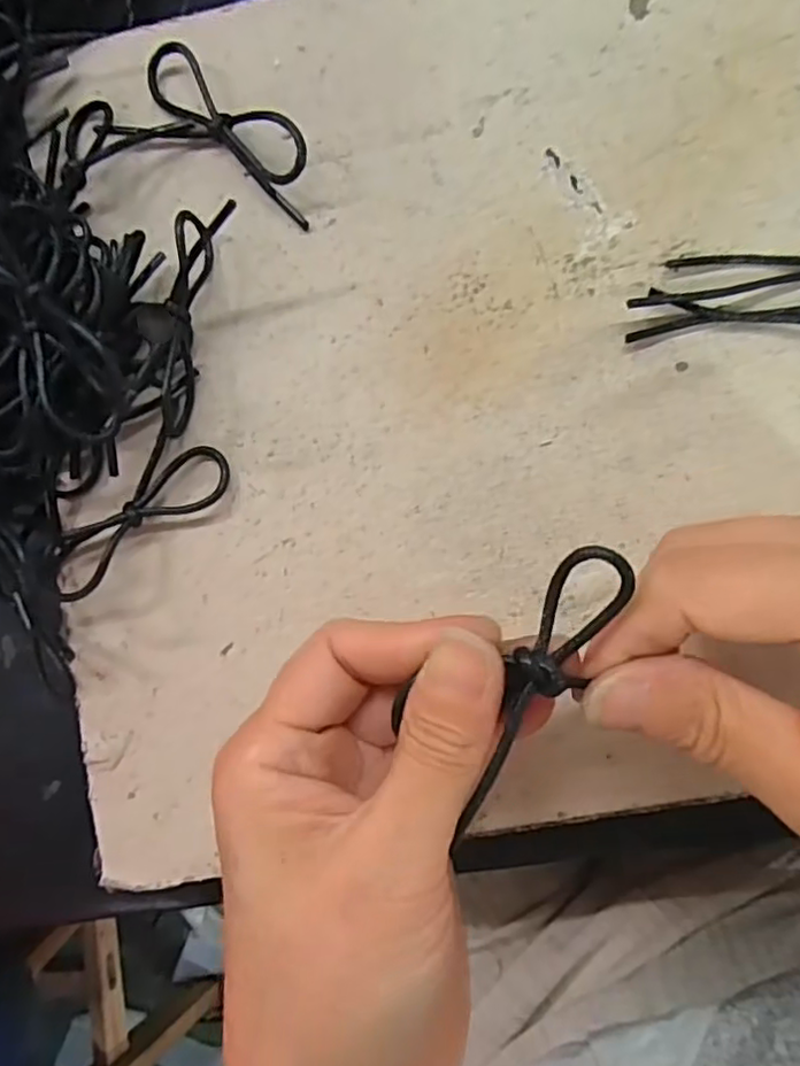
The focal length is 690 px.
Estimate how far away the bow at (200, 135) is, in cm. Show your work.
Edges: (85, 158), (309, 227)
Actual size ≈ 8.0 cm
Size in pixels = √((309 - 85)² + (227 - 158)²) = 234 px
Distance from the camera = focal length · actual size / size in pixels = 690 · 8.0 / 234 = 23.6 cm
